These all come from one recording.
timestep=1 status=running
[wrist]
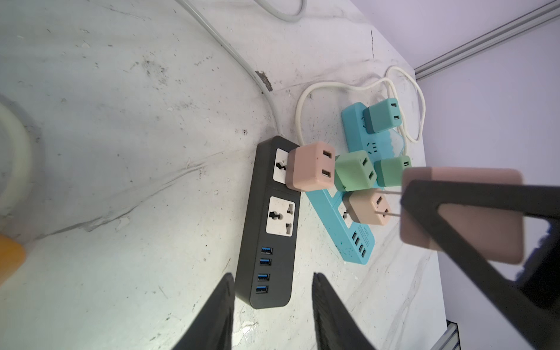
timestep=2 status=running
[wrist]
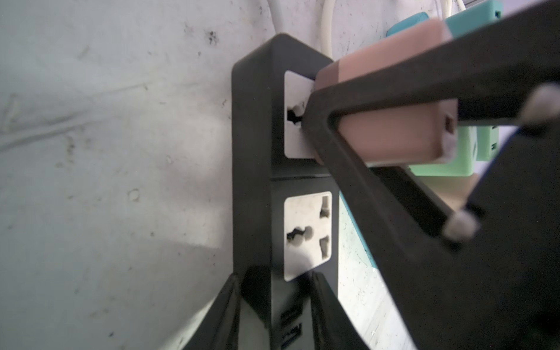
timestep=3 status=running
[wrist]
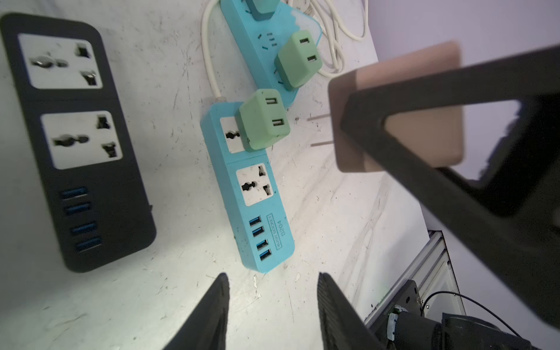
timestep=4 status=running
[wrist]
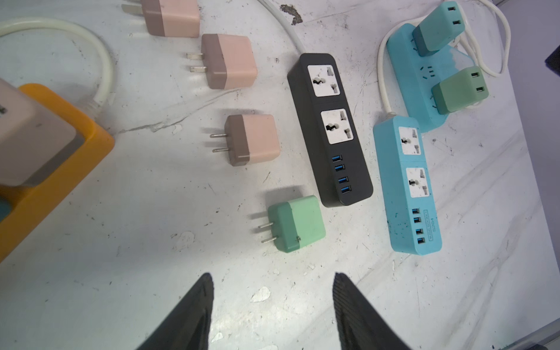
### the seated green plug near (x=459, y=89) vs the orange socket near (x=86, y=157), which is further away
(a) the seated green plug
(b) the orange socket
a

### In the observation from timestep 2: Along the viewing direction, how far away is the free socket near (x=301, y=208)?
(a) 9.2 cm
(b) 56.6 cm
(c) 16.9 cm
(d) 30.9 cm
a

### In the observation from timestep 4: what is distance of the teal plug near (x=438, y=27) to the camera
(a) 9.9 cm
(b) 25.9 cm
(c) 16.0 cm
b

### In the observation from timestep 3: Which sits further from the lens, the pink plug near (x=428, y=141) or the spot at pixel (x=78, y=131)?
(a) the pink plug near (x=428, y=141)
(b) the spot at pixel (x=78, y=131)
b

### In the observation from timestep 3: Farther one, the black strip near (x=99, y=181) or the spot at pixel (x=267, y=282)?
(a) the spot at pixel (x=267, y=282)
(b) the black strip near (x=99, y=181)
a

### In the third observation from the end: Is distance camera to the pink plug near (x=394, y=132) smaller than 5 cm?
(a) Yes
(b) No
b

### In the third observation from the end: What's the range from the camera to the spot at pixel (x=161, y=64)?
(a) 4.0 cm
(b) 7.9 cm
b

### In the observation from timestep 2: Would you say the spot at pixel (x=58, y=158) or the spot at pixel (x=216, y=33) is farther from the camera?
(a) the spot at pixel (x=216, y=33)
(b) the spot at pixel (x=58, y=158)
a

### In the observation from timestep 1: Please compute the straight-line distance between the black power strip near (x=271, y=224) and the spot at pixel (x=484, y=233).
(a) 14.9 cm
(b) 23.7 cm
a

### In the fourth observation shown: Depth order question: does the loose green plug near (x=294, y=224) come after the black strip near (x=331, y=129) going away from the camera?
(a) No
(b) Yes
a

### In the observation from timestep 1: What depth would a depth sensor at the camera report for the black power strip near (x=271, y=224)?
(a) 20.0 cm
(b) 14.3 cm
a

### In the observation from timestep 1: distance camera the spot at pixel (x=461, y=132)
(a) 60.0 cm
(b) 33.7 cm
a

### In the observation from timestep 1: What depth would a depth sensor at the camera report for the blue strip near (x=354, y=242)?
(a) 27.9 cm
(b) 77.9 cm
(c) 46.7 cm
a

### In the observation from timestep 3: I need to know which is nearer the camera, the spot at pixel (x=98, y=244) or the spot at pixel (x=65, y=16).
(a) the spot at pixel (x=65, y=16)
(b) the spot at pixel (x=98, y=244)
b

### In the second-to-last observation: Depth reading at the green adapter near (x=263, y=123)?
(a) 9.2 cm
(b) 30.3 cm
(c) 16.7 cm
c

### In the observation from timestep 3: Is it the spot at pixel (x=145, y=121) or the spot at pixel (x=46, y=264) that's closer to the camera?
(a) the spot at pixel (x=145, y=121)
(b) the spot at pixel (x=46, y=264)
b

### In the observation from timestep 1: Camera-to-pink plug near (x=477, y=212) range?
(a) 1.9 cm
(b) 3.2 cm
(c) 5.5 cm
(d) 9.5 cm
d

